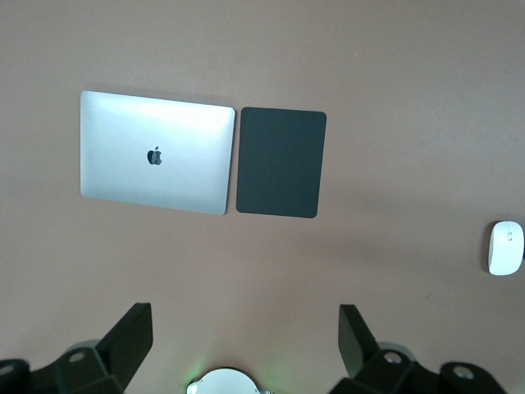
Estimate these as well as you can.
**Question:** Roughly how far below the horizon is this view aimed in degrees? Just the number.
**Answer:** 79

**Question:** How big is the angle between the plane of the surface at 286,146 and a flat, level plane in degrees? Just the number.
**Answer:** 0

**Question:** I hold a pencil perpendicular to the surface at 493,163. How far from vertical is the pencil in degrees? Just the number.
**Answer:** 0

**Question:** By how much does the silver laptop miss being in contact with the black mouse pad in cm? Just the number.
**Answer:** 1.2

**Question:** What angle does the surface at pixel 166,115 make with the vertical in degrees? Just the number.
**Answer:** 88

